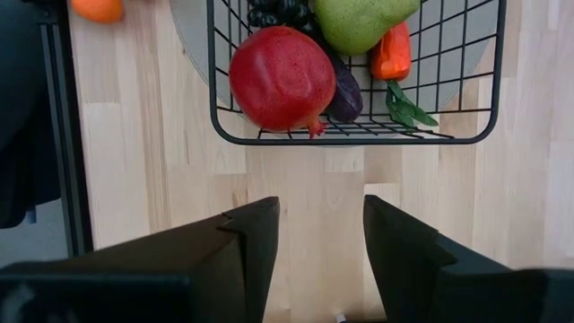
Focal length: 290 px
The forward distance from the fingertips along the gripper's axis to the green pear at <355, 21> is 0.19 m.
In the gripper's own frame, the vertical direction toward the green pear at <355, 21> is up.
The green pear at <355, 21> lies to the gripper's right.
